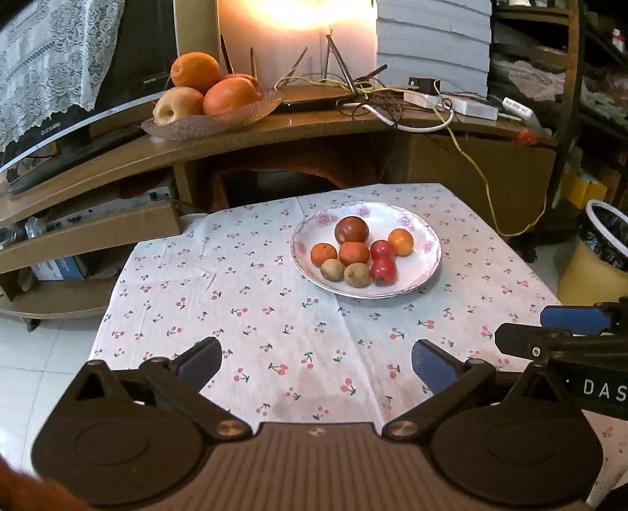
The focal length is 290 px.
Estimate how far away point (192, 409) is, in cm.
6.4
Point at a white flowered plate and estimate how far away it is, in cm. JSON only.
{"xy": [426, 258], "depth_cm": 33.7}
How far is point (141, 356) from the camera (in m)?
0.27
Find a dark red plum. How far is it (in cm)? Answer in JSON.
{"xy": [351, 230], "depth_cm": 35.5}
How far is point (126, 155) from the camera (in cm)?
40.9
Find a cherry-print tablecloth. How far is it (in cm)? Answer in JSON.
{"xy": [243, 307], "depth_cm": 32.4}
